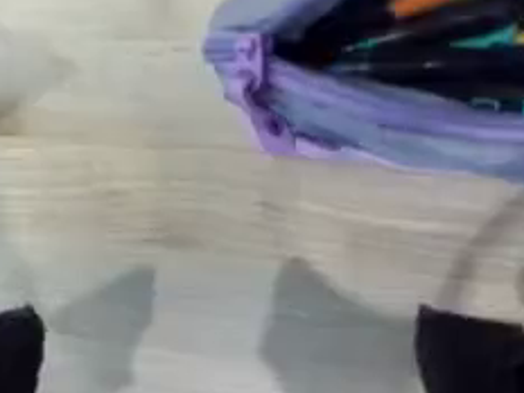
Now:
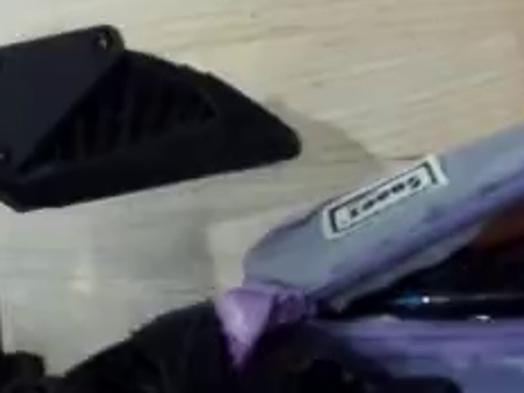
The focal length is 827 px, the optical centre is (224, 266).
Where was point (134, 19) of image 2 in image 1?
out of view
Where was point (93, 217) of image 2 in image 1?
out of view
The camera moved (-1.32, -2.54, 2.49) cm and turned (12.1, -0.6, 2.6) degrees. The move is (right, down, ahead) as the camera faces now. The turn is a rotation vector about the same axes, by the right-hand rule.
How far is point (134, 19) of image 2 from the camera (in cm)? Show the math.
Match in image 1: out of view, so can't triangulate
Depth by eye ≈ 38.4 cm
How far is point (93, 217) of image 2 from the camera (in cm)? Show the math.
Match in image 1: out of view, so can't triangulate
Depth by eye ≈ 37.9 cm
